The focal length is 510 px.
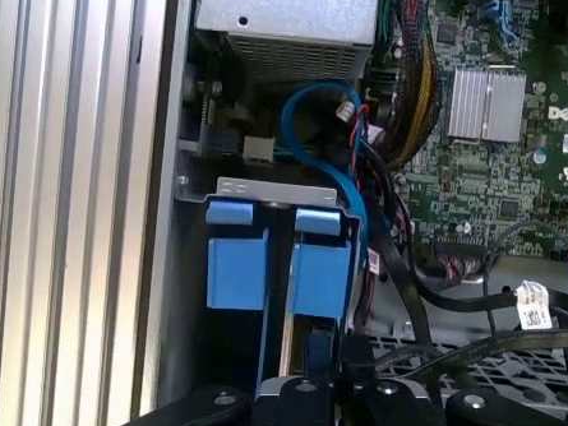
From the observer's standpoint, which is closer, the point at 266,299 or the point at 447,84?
the point at 266,299

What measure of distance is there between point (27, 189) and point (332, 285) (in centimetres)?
25.9

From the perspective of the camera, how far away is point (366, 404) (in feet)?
0.36

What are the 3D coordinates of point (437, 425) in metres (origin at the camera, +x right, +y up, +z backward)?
(0.029, -0.040, -0.095)

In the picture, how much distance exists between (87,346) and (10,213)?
0.349 feet

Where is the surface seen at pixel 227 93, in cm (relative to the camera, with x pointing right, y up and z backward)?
(-2.4, 5.0, -21.2)

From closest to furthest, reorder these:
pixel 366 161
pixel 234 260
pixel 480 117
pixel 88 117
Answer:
1. pixel 234 260
2. pixel 366 161
3. pixel 480 117
4. pixel 88 117

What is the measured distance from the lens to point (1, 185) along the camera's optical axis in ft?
1.15

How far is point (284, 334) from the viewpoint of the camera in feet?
0.65

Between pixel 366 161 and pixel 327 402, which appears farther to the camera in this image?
pixel 366 161

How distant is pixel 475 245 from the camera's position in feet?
1.03

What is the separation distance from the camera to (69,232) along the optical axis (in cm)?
35.1

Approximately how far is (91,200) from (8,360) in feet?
0.42

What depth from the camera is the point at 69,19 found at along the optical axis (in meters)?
0.34

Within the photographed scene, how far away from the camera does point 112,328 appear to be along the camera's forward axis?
1.163 ft

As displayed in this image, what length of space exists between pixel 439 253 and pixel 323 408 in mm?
229

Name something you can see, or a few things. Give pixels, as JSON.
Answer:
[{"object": "thin blue cable", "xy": [287, 124]}]

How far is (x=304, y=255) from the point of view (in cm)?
18.5
